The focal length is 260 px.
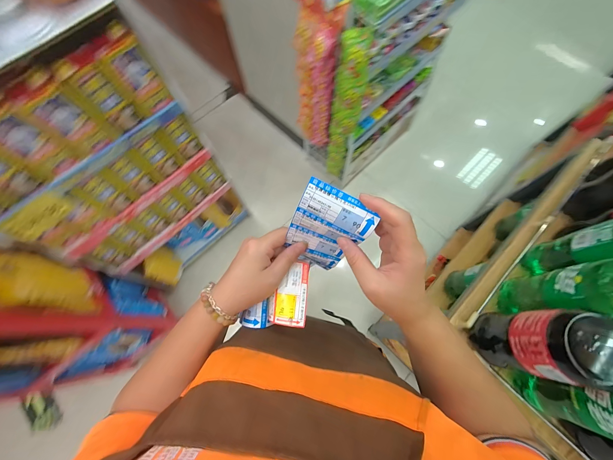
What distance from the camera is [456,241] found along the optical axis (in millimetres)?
1345

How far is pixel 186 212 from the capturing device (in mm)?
1103

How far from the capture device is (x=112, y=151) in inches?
28.87

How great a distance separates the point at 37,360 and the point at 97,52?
2.671 ft

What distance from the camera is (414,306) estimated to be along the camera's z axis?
0.913 ft

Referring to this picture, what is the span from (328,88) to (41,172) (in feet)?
3.05

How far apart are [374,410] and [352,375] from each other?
4.6cm

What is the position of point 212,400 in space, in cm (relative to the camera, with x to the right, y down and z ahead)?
(-8.9, 16.0, 24.6)

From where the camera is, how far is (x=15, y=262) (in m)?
0.70

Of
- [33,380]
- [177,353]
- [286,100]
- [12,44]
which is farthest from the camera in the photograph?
[286,100]

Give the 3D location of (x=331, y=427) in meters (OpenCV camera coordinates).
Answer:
(0.020, 0.159, 0.210)

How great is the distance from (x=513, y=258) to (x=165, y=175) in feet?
3.45

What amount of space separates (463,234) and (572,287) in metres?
1.00

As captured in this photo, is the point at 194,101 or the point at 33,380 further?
the point at 194,101

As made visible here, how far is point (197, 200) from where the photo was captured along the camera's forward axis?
1.11 metres

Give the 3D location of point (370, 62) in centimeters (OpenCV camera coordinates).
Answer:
(21.0, -55.0, 85.9)

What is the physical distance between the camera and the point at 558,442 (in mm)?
504

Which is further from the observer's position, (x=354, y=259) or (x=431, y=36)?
(x=431, y=36)

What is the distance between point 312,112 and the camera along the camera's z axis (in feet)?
3.83

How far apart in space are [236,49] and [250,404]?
1.67 m

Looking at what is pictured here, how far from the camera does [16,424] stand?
1.13m

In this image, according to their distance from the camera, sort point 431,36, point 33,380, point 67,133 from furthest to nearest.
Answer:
point 431,36, point 33,380, point 67,133
